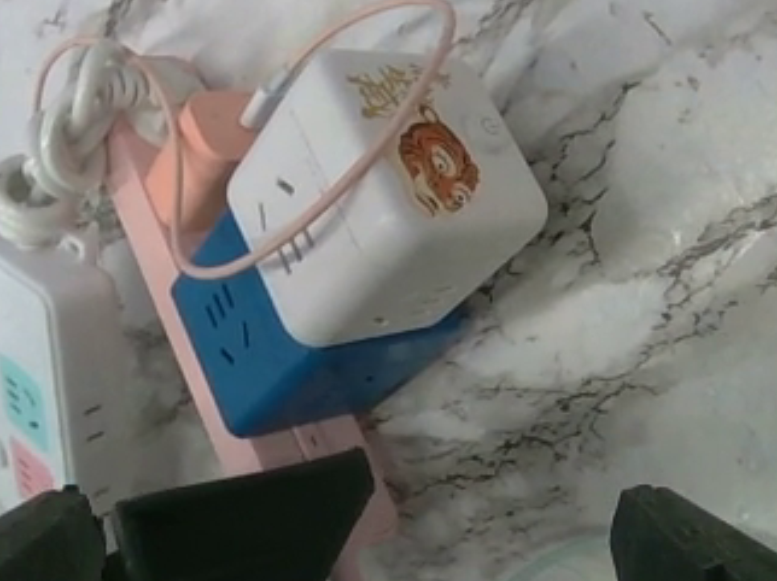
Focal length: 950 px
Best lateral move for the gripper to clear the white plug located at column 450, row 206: left.
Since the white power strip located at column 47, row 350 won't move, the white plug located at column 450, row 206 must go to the left in the image to meet it.
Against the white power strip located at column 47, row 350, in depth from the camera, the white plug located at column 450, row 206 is closer.
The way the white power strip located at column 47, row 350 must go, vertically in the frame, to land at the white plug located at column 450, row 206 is up.
